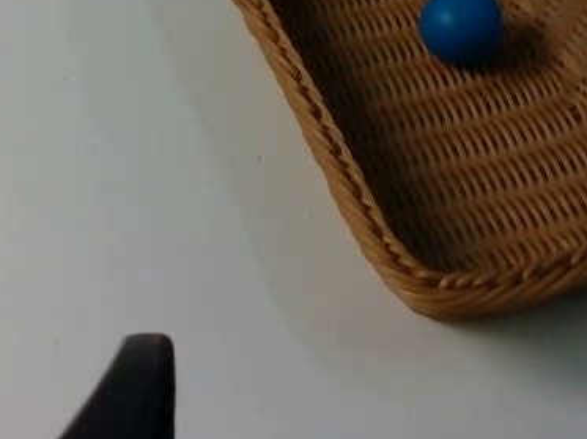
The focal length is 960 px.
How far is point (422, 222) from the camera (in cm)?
46.9
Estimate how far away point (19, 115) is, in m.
0.523
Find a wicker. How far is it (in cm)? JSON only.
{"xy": [540, 175], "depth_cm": 48.9}
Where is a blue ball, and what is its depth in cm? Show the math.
Location: (460, 18)
Edge pixels: (420, 24), (502, 24)
Size in the image = 502 - 420 = 82 px
True size ≈ 4.2 cm
Depth = focal length · true size / size in the image = 960 · 4.2 / 82 = 49.2 cm
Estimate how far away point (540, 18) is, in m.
0.547
